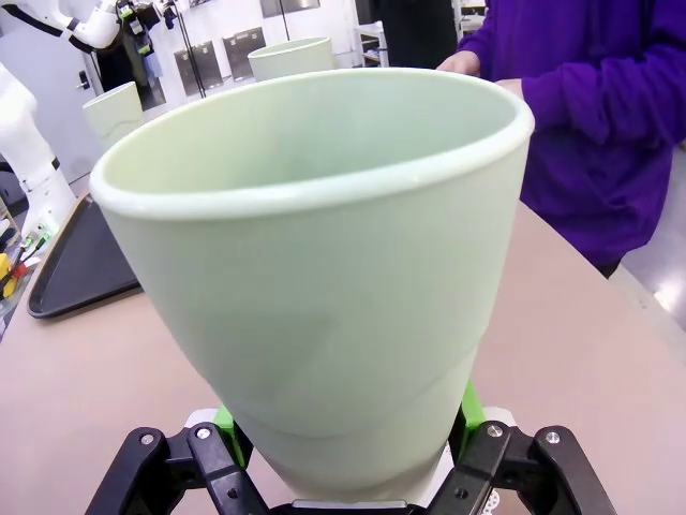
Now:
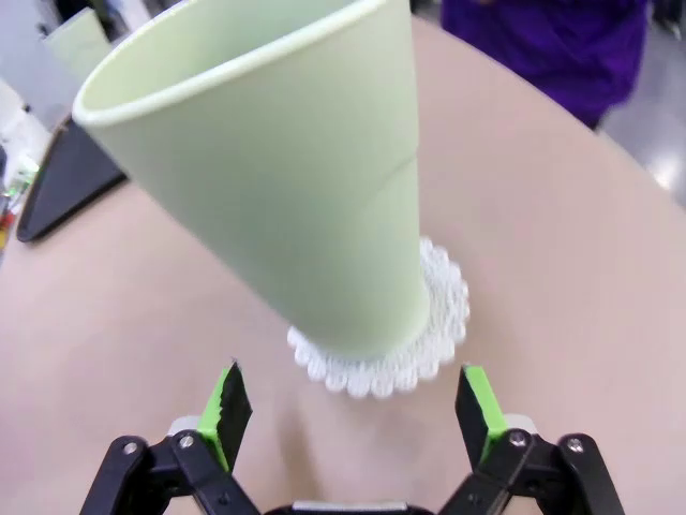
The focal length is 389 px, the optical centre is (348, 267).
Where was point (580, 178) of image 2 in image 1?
[612, 354]
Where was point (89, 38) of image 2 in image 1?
[128, 117]
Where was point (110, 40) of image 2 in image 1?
[145, 110]
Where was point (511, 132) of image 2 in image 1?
[550, 301]
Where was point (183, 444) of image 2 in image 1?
on the gripper
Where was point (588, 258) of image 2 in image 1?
[614, 438]
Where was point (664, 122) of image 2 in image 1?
[674, 245]
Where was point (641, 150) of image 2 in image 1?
[650, 275]
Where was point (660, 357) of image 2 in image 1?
out of view
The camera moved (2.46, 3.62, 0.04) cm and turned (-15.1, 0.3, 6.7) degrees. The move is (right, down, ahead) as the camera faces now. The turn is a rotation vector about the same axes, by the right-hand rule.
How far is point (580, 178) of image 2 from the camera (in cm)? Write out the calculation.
In image 1: (612, 354)
Lens distortion: too large to triangulate
Depth by eye ≈ 21.2 cm
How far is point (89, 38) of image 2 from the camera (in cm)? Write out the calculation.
In image 1: (128, 117)
Lens distortion: too large to triangulate
Depth by eye ≈ 39.0 cm
